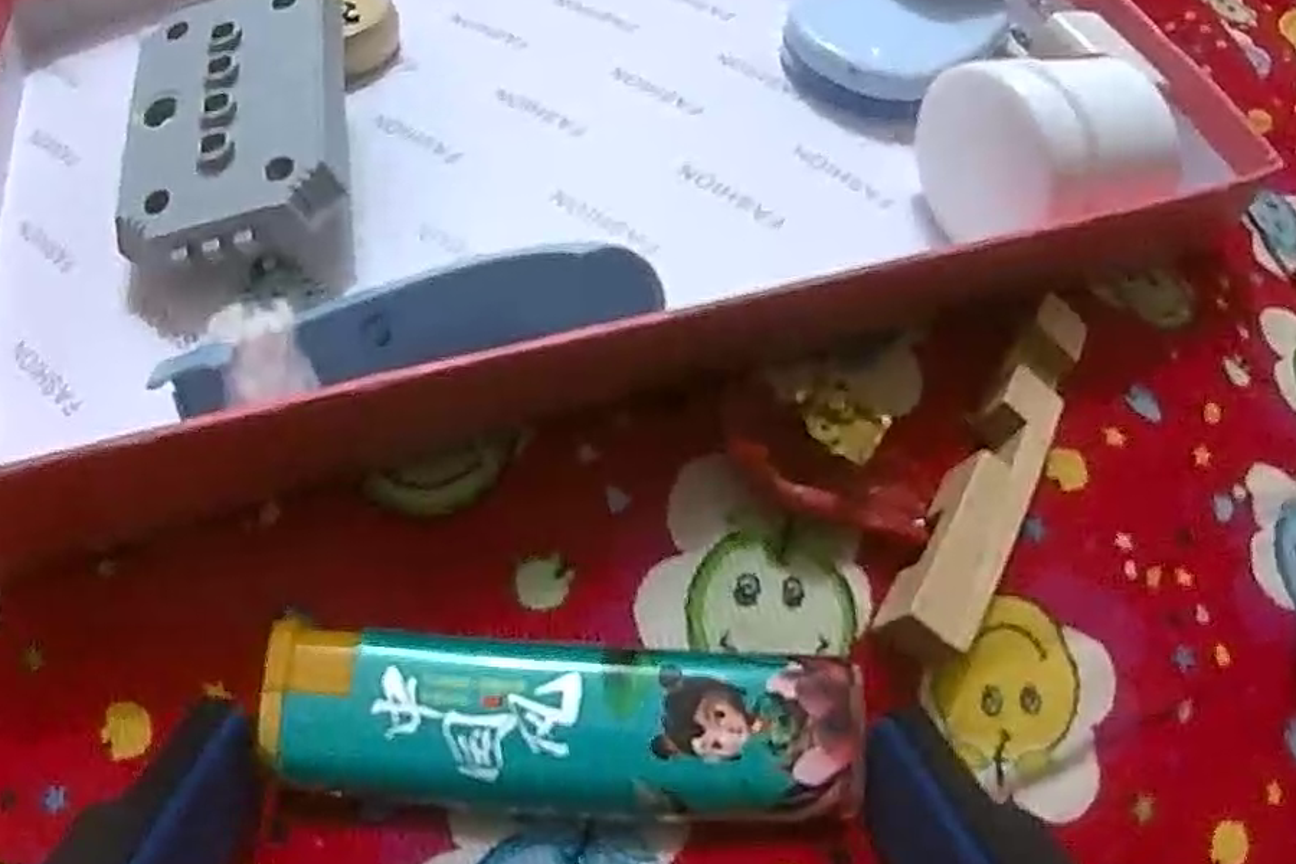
What width must the gripper clear to close on the teal lighter at [556, 729], in centimeters?
2.2
Quick one: the teal lighter at [556, 729] or the grey block at [235, 157], which is farther out from the camera?
grey block
Distance from the grey block at [235, 157] to the teal lighter at [556, 729], in centimeters?
10.8
